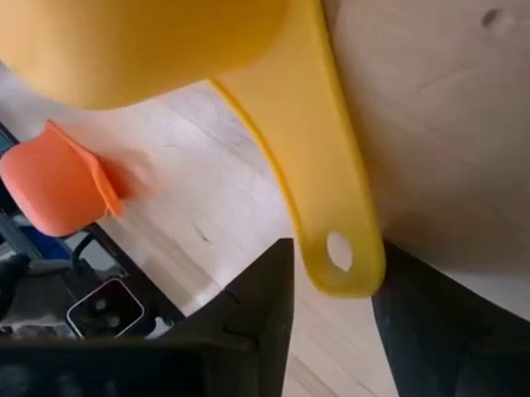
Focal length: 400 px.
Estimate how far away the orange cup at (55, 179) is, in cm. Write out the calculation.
Actual size ≈ 6.0 cm
Edge pixels: (31, 140), (84, 225)
Size in the image = sqrt((84 - 31)^2 + (225 - 140)^2) = 100 px
Distance = focal length * actual size / size in the image = 400 * 6.0 / 100 = 24.0 cm
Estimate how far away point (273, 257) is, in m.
0.086
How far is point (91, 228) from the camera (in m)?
0.323
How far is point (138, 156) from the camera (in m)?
0.190
